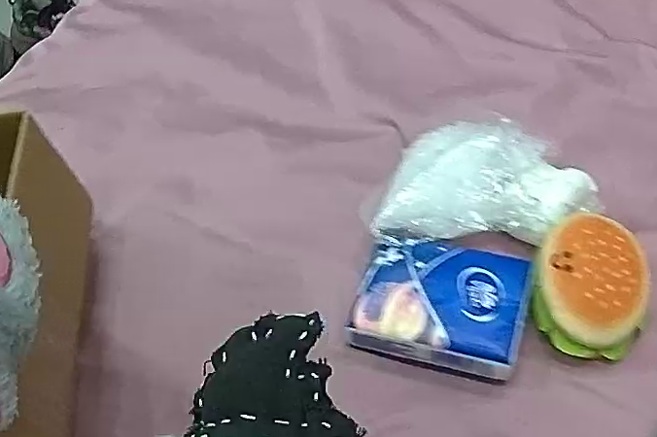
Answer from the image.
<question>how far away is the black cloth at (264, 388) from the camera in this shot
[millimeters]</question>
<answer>141 mm.</answer>
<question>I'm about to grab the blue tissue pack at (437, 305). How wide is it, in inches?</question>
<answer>2.9 in.</answer>
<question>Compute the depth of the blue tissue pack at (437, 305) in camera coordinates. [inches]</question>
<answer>11.8 in.</answer>
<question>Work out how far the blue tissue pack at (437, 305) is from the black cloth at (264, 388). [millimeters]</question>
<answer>175 mm.</answer>
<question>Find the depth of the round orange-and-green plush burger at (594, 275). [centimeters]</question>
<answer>27.6 cm.</answer>
